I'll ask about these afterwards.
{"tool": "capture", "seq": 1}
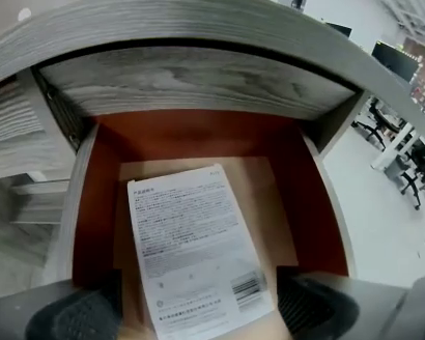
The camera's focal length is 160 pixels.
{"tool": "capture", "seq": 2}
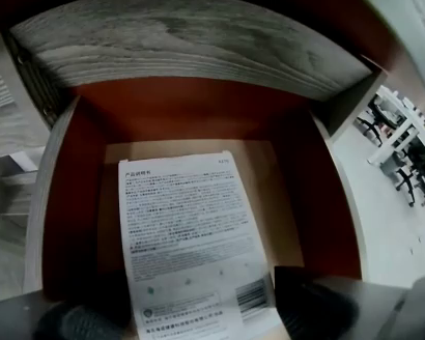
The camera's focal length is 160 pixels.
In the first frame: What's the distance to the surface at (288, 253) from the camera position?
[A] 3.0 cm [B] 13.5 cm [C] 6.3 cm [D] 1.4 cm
[B] 13.5 cm
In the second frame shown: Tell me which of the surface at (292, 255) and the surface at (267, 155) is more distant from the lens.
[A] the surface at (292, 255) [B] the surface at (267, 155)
[B] the surface at (267, 155)
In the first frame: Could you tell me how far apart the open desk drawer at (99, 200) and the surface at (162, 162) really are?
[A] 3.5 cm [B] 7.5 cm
[B] 7.5 cm
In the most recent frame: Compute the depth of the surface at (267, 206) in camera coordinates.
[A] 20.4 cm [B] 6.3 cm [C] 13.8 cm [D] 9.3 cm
[C] 13.8 cm
